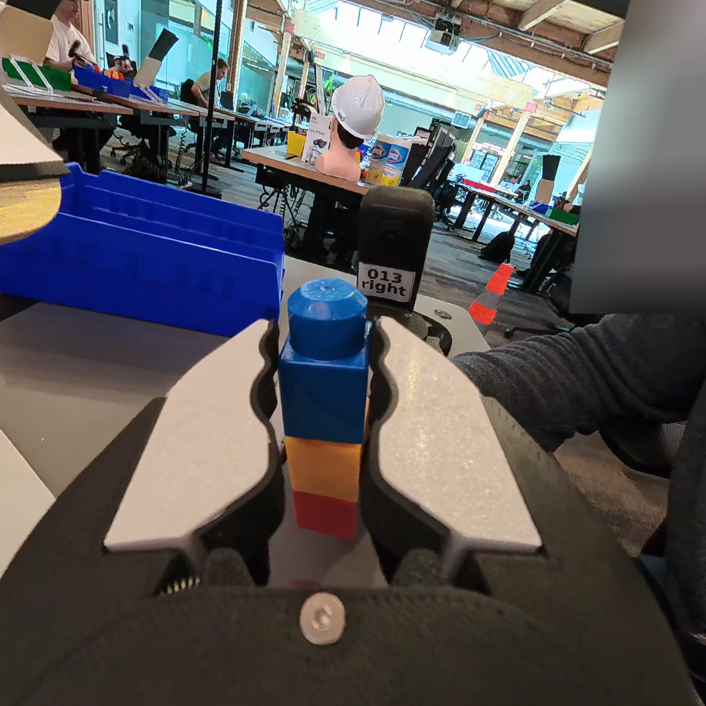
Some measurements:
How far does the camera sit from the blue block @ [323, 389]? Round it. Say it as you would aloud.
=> Thirteen centimetres
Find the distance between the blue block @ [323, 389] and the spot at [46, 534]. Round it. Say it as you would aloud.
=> Eight centimetres
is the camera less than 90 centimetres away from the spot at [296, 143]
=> Nope
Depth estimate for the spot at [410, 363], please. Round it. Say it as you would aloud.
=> Eleven centimetres
